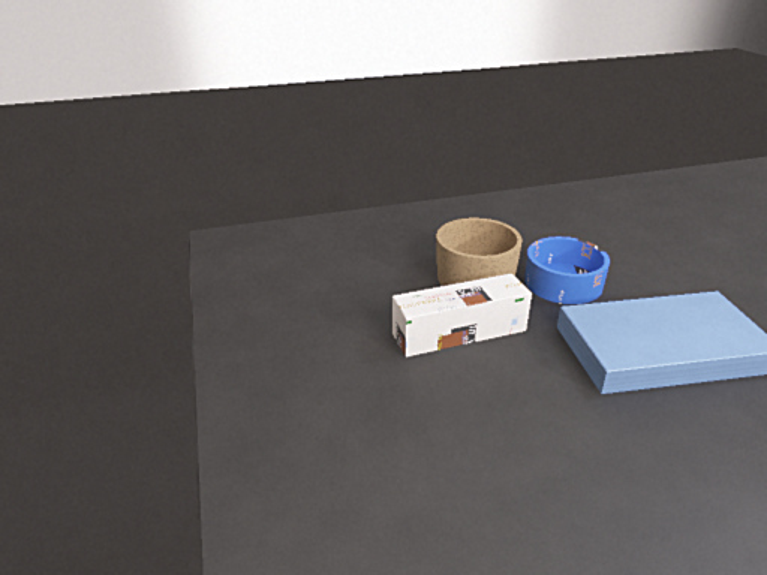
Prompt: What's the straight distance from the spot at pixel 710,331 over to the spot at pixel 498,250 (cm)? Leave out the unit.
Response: 20.1

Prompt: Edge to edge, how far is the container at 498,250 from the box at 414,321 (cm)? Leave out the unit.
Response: 2.0

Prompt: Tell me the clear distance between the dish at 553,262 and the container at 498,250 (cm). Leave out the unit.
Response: 0.8

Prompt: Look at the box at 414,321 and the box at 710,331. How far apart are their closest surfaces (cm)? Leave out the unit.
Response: 2.8

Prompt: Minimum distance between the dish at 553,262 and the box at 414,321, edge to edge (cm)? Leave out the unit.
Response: 3.9

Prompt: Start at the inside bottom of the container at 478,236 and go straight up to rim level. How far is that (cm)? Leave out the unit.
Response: 4.0

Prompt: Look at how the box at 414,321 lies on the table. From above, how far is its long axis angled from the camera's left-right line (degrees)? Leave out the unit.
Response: 18

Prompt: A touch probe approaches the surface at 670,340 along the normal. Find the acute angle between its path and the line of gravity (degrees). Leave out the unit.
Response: 0

